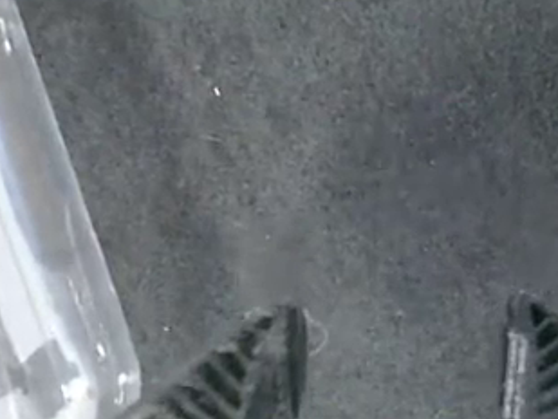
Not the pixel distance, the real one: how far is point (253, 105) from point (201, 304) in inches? 1.6 inches.
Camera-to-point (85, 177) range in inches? 6.7 inches.
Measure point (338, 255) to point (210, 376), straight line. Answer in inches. 2.2 inches.
